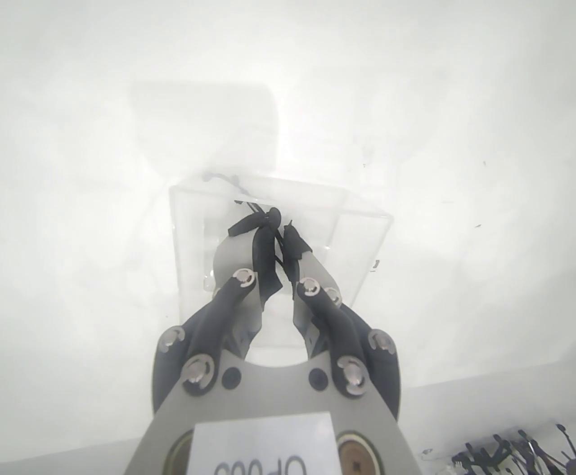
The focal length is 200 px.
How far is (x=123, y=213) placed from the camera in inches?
4.77

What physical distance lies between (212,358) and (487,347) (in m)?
0.32

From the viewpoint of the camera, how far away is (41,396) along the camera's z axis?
0.20 m

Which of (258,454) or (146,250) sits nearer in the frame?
(258,454)

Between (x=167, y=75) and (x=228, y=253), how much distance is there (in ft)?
0.29

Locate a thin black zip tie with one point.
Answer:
(253, 208)

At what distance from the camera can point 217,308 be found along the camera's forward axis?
7.9 cm

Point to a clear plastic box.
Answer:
(360, 234)

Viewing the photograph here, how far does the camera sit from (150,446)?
47 millimetres

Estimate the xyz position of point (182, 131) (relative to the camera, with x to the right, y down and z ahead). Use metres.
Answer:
(-0.049, -0.055, 0.104)

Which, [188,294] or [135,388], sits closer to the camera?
[188,294]

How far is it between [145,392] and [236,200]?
0.746ft

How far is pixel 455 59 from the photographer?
10.1cm

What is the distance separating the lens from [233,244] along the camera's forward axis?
0.364 feet

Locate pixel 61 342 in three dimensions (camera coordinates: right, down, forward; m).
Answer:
(-0.177, 0.088, 0.165)

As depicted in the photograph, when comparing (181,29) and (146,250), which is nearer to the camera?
(181,29)

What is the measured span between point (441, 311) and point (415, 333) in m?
0.03

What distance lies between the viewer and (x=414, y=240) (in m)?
0.15

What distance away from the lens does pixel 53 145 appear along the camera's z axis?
102 millimetres
